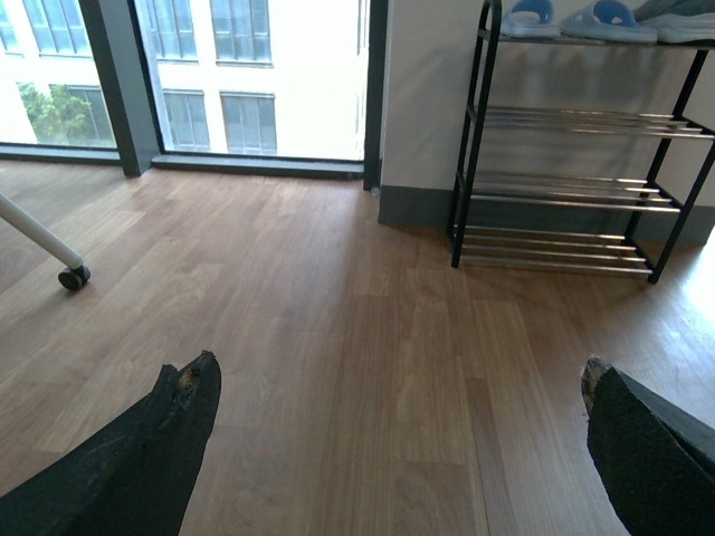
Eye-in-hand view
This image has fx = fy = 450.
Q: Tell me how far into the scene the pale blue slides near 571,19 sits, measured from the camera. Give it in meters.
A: About 0.866 m.
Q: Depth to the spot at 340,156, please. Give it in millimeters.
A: 1762 mm or so.
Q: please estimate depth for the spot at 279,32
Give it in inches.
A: Approximately 61.4 in.
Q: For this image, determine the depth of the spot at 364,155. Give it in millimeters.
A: Roughly 1523 mm.
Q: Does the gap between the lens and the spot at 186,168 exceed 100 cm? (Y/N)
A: Y
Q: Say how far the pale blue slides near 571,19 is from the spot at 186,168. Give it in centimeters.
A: Roughly 134.8 cm in a straight line.
